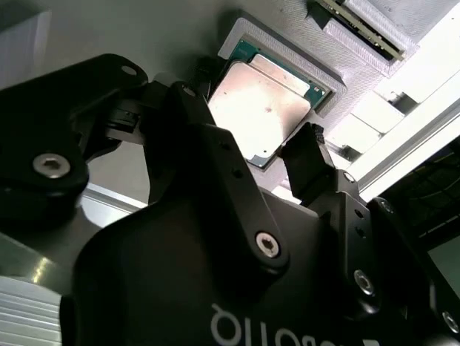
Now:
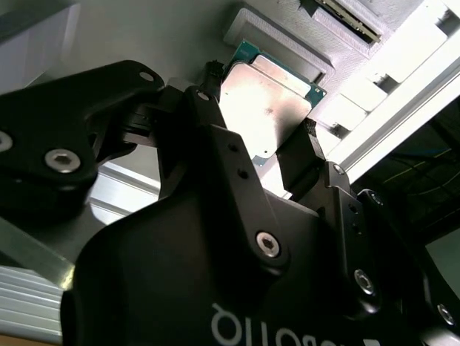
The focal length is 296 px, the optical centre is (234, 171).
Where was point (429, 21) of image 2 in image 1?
[454, 34]
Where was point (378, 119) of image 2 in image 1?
[394, 141]
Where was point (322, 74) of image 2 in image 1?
[332, 92]
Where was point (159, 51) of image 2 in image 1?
[143, 66]
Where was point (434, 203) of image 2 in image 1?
[435, 207]
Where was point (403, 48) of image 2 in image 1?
[424, 63]
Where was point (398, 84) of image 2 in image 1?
[417, 104]
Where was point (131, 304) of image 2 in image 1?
on the gripper
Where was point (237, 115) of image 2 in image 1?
hidden
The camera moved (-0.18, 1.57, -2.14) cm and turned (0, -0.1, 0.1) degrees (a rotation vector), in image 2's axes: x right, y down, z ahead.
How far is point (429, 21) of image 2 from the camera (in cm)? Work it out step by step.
In image 1: (454, 34)
Lens distortion: small
Without the rotation = (454, 34) rotated by (0, 0.1, -0.1) degrees = (455, 33)
Disparity in x = 455 − 429 = 26 px
Pixels from centre = 455 − 234 = 221 px
Depth = (focal length × move right − pixels from centre × move ahead) ÷ disparity = (296 × (-0.18) − 221 × (-2.14)) ÷ 26 = (-53.28 − (-472.94)) ÷ 26 = 419.66 ÷ 26 = 16.1 cm
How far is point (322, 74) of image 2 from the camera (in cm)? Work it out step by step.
In image 1: (332, 92)
Lens distortion: small
Without the rotation = (332, 92) rotated by (0, 0.1, -0.1) degrees = (332, 92)
Disparity in y = 92 − 74 = 18 px
Pixels from centre = 92 − 171 = -79 px
Depth = (focal length × move down − pixels from centre × move ahead) ÷ disparity = (296 × 1.57 − (-79) × (-2.14)) ÷ 18 = (464.72 − 169.06) ÷ 18 = 295.66 ÷ 18 = 16.4 cm
